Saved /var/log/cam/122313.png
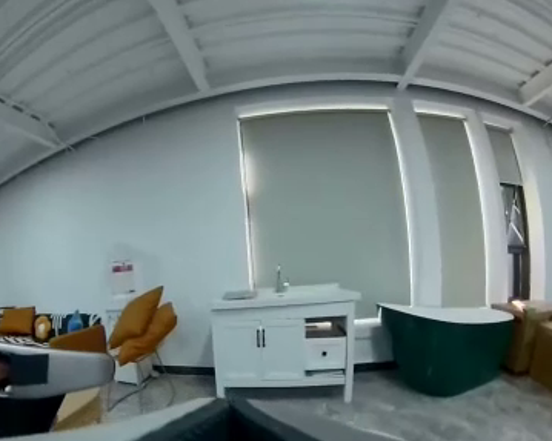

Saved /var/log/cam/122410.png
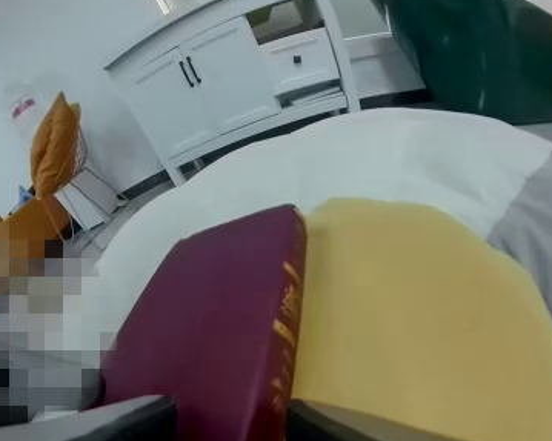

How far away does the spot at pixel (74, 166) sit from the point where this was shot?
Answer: Close to 1.01 meters.
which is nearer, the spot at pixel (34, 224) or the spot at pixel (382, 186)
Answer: The closer one is the spot at pixel (382, 186).
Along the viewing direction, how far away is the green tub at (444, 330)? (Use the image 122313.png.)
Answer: Roughly 1.18 meters.
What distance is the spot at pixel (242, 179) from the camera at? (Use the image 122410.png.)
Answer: It's about 0.45 meters away.
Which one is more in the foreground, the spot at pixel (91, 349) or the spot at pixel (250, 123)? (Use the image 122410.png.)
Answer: Looks like the spot at pixel (91, 349).
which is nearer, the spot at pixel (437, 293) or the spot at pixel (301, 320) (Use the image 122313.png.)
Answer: The spot at pixel (301, 320) sits closer.
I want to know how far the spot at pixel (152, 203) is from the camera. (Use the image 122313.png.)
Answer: It's 2.05 meters away.
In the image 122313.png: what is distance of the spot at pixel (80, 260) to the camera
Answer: Somewhere near 1.96 meters.
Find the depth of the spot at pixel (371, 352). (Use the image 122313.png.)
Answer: Around 1.69 meters.
